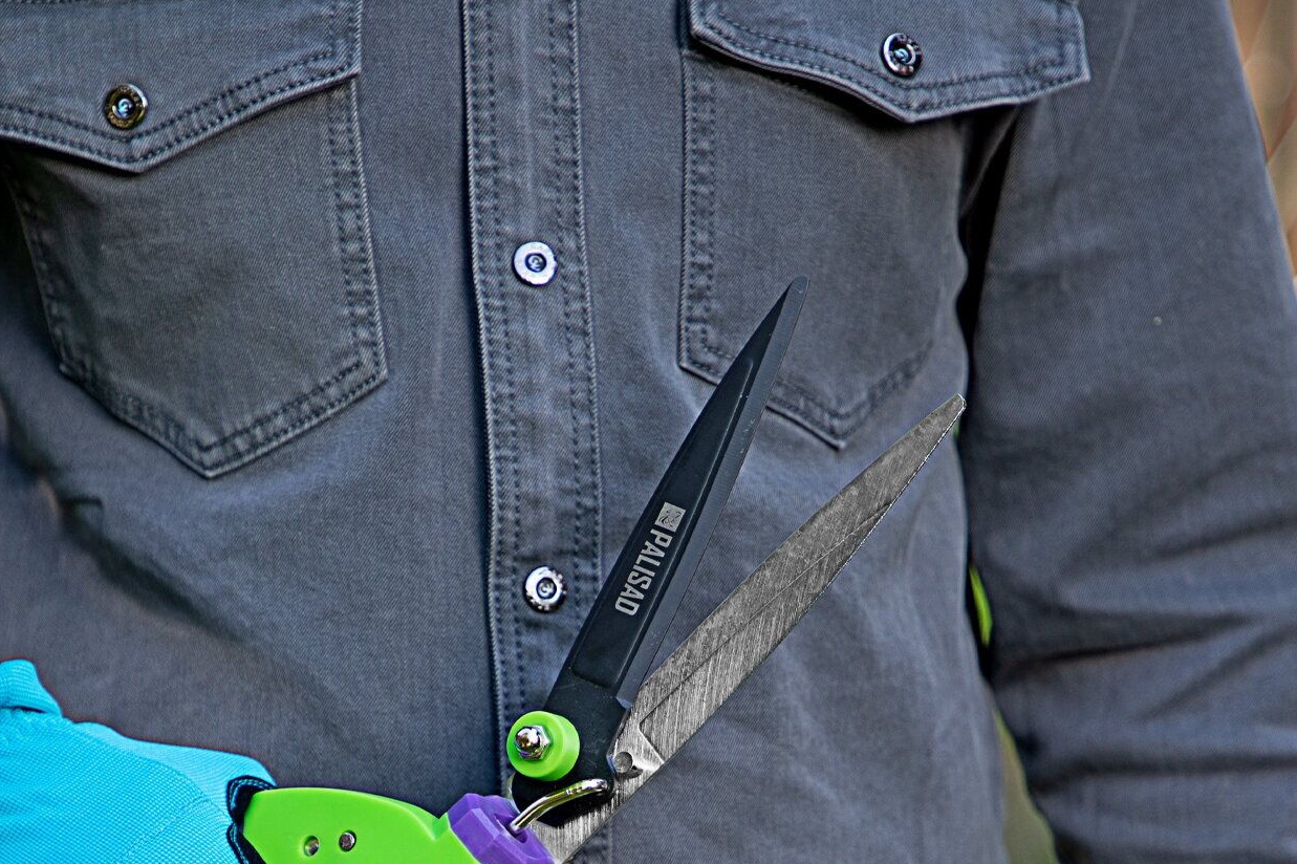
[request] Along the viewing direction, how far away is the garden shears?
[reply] Approximately 81.2 cm.
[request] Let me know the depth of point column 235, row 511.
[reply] Approximately 89.7 cm.
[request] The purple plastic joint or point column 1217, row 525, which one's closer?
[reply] The purple plastic joint.
